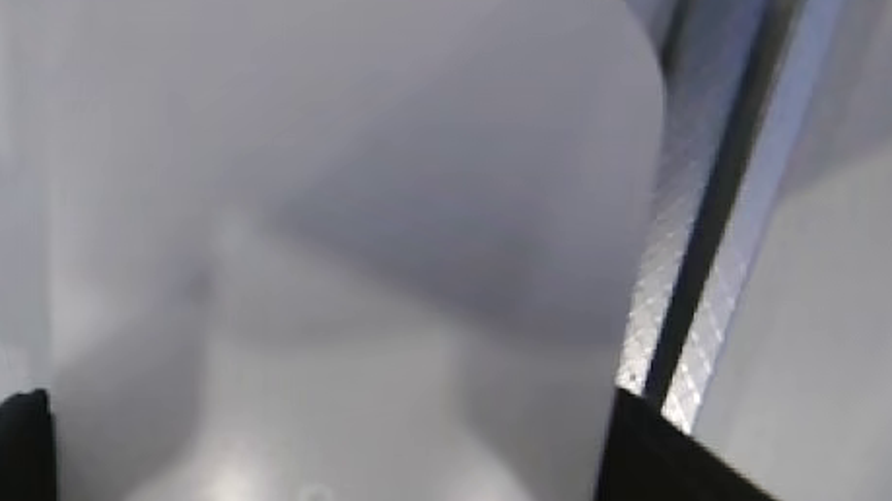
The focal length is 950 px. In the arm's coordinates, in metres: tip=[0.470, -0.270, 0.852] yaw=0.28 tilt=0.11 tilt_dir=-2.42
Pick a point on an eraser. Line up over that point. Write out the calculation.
Eraser: at (352, 301)
Spot straight below the gripper: (310, 446)
Error right in the image ≈ 0.006 m
Error up in the image ≈ 0.027 m
Image right, in the arm's axes = (cos(yaw), sin(yaw)) = (cos(0.28), sin(0.28)) = (0.961, 0.276)
Image up, in the arm's axes = (-sin(yaw), cos(yaw)) = (-0.276, 0.961)
Move = error right × image right + error up × image up = 0.006 × (0.961, 0.276) + 0.027 × (-0.276, 0.961) = (-0.002, 0.028) m
New position = tip + move = (0.470, -0.270) + (-0.002, 0.028) = (0.468, -0.242) m
Distance to move = √((-0.002)² + 0.028²) = 0.028 m
Already lined up (within 0.02 m)? 0.028 ≥ 0.02, so no
